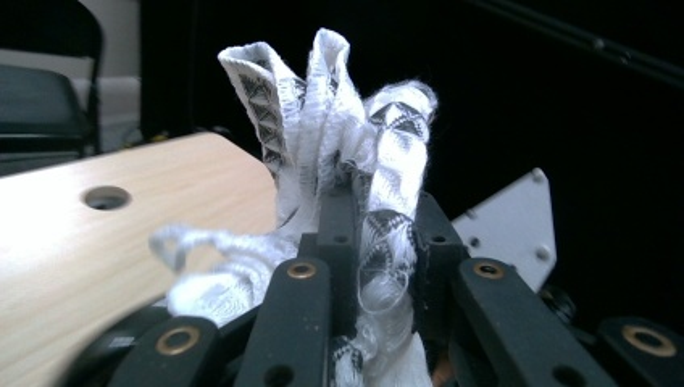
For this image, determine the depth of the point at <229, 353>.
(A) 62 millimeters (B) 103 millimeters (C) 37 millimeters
A
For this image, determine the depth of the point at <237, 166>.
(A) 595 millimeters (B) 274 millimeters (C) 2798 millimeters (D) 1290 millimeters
A
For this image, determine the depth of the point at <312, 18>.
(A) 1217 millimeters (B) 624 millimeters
A
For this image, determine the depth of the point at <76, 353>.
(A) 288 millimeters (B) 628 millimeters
A
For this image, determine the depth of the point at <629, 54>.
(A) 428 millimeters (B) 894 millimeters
B
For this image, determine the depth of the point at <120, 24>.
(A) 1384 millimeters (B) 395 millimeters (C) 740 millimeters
A
